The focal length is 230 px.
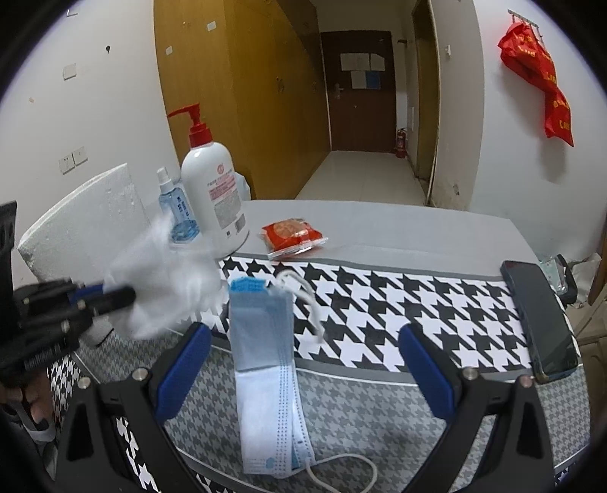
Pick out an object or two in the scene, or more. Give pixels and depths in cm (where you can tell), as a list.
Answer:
- red snack packet (292,237): 26.7 cm
- small blue spray bottle (178,212): 31.6 cm
- red-capped pump bottle (213,190): 24.2 cm
- dark phone (539,319)
- houndstooth cloth (398,315): 19.8 cm

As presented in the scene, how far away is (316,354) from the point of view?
0.179 meters

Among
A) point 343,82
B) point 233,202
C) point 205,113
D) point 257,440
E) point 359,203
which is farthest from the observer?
point 343,82

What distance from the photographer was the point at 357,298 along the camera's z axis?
0.219 metres

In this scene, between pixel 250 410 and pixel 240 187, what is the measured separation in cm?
130.5

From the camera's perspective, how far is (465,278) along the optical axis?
216 millimetres

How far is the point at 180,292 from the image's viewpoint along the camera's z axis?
162mm

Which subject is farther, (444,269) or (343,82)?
(343,82)

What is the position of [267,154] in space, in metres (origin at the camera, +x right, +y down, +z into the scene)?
(-0.257, -0.728, 1.511)

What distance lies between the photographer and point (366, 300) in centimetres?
21.7

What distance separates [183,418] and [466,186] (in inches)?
54.15

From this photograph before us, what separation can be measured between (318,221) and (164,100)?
1573mm

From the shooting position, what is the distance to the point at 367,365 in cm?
16.5

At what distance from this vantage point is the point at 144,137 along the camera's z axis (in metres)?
1.044

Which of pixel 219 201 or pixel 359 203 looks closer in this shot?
pixel 219 201

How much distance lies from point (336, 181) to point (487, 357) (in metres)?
2.427

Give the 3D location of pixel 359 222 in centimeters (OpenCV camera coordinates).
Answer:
(7.9, -5.1, 32.3)

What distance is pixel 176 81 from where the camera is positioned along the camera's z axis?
97.8cm
